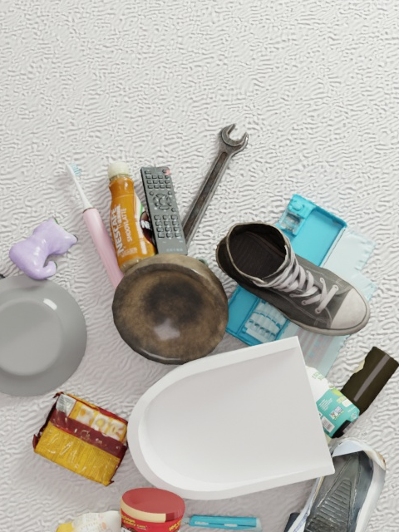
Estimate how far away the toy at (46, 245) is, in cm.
111.9
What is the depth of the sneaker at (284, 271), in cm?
103.5
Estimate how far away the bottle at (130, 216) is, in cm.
112.2
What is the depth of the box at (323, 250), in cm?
110.8
